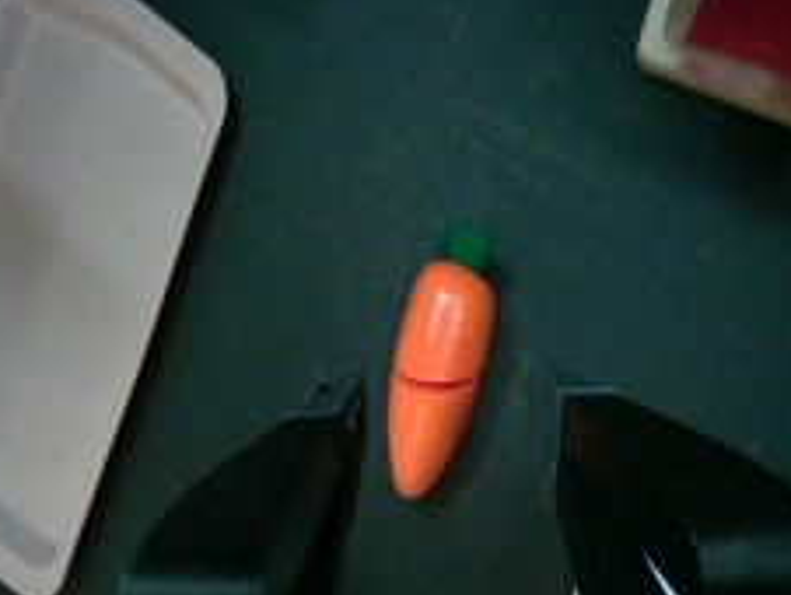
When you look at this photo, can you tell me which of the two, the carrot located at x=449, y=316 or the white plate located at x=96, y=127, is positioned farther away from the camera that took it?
The white plate
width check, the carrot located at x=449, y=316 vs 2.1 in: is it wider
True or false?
False
